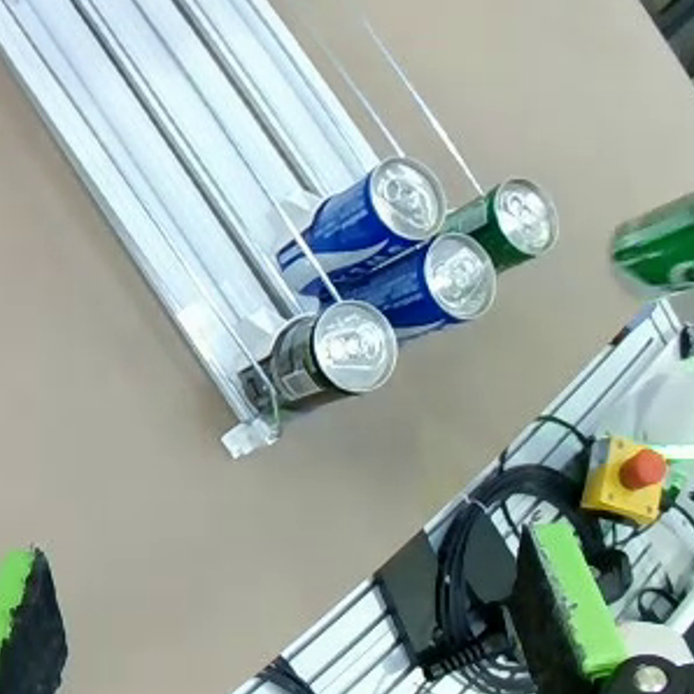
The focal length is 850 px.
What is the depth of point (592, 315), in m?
0.704
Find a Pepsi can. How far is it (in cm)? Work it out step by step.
Pixel: (392, 210)
Edge pixels: (338, 194), (383, 262)
Span in pixels = sqrt((383 - 338)^2 + (262 - 194)^2) = 82 px
Real span: about 4.9 cm
Distance from the camera = focal length * real span / span in pixels = 850 * 4.9 / 82 = 50.8 cm
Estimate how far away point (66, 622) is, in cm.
49.3
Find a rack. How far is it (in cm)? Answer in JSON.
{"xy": [201, 126], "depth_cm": 59.5}
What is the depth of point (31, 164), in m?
0.549
